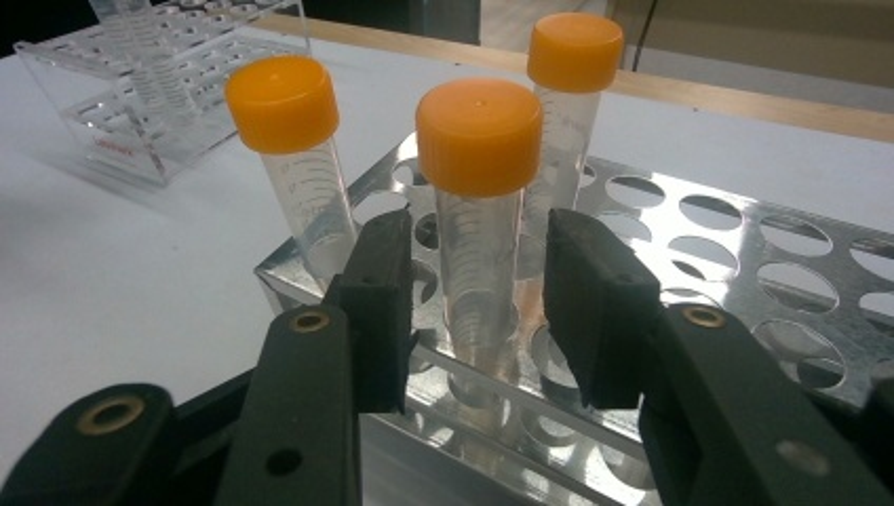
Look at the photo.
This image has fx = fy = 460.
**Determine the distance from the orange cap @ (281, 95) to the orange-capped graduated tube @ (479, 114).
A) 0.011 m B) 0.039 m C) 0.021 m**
B) 0.039 m

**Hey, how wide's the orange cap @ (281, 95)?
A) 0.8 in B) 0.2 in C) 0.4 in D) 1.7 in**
A) 0.8 in

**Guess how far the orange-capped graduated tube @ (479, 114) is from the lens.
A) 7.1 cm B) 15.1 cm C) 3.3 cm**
A) 7.1 cm

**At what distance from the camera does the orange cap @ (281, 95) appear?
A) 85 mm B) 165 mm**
A) 85 mm

